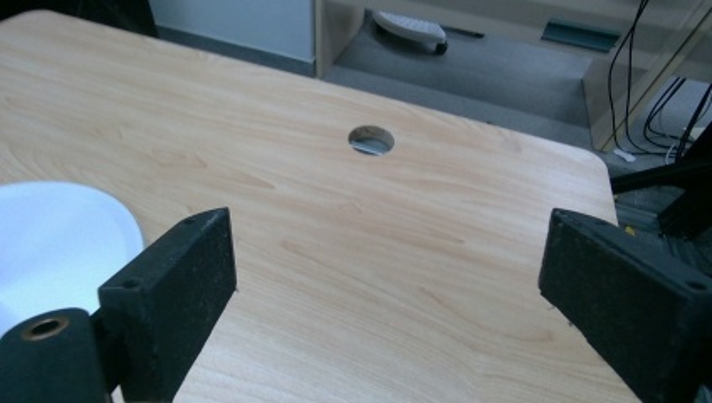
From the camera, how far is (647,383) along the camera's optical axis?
6.7 cm

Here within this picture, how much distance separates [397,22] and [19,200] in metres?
1.666

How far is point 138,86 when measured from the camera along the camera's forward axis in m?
0.430

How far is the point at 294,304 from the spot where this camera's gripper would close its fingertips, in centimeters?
17.4

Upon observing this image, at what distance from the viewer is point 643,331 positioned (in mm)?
67

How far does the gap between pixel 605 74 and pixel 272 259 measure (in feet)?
5.488

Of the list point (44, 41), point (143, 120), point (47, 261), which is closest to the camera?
point (47, 261)

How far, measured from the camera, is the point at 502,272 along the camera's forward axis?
0.295 m

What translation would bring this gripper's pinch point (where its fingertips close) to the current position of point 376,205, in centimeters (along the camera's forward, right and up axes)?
(22.0, 1.1, 0.2)

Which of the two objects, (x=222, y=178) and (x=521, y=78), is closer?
(x=222, y=178)

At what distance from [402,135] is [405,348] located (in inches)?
9.12

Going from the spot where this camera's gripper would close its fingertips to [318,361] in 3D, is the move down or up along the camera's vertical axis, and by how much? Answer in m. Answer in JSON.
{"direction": "down", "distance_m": 0.099}

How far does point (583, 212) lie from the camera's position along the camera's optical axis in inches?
13.65

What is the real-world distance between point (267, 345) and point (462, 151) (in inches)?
10.71

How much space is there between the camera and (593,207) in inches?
13.87

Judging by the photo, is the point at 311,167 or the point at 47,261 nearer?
the point at 47,261

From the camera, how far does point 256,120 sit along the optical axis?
402 millimetres

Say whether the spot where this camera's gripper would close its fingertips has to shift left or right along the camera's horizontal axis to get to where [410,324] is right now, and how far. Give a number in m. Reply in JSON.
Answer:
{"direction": "right", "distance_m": 0.031}

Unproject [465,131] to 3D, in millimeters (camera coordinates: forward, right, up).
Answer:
(415, 126, 79)

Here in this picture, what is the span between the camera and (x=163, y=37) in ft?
5.213

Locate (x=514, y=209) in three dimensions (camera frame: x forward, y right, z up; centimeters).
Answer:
(34.2, 15.0, -0.7)

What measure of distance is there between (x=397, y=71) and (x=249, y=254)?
4.914 feet

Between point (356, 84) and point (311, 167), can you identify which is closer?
point (311, 167)

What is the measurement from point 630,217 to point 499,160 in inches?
46.89

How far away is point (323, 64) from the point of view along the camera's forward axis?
5.013 ft

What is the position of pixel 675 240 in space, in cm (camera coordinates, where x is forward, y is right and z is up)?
(120.4, 106.6, -13.3)

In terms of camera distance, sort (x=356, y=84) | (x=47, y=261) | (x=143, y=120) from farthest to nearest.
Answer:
(x=356, y=84) → (x=143, y=120) → (x=47, y=261)
